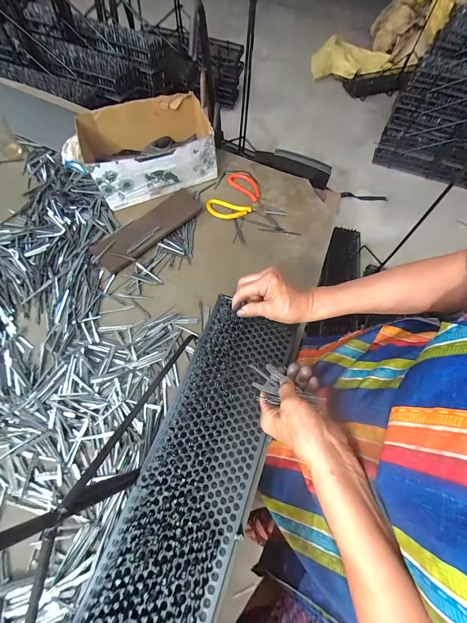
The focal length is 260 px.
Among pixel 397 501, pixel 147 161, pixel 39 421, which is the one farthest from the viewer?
pixel 147 161

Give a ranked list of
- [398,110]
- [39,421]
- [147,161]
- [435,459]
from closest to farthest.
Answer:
[435,459] → [39,421] → [147,161] → [398,110]

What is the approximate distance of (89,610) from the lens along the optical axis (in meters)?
0.290

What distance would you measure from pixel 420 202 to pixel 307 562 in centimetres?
162.1

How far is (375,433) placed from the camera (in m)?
0.285

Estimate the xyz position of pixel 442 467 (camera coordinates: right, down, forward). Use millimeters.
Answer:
(150, 112, 189)

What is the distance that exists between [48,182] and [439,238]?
164.4cm

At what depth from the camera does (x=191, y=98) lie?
64.0 cm

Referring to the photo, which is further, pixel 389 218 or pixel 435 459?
pixel 389 218

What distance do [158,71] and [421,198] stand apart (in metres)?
1.421

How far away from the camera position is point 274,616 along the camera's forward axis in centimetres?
35.8

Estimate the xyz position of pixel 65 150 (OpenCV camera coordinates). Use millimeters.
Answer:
(-425, -407, 666)

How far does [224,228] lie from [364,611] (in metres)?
0.603

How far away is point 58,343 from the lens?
48.5 centimetres

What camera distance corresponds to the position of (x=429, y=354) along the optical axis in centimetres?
25.5

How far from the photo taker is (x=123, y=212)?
0.632m

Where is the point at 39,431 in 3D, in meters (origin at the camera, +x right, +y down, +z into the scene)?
(-0.310, 0.192, 0.419)

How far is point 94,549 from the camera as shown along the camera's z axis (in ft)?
1.185

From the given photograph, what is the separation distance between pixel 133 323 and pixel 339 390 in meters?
0.383

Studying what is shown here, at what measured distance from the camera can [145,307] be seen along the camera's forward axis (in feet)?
1.732

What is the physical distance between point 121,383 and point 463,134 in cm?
167.0

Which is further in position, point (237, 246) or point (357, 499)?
point (237, 246)

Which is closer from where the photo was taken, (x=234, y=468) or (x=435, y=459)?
(x=435, y=459)
